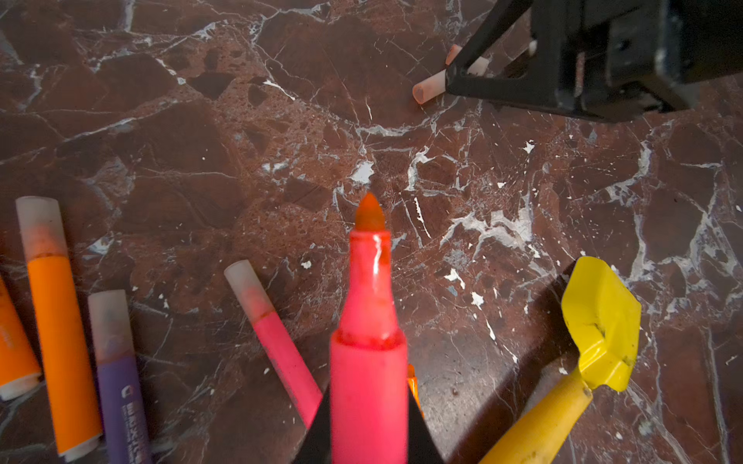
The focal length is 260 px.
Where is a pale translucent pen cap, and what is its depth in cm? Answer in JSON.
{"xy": [106, 306], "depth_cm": 14.4}
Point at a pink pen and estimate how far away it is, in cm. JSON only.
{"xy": [290, 366], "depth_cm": 15.1}
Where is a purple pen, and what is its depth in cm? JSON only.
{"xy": [125, 426], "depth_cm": 13.2}
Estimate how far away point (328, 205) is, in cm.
19.1
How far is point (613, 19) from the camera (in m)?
0.088
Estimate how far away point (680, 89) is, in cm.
10.3
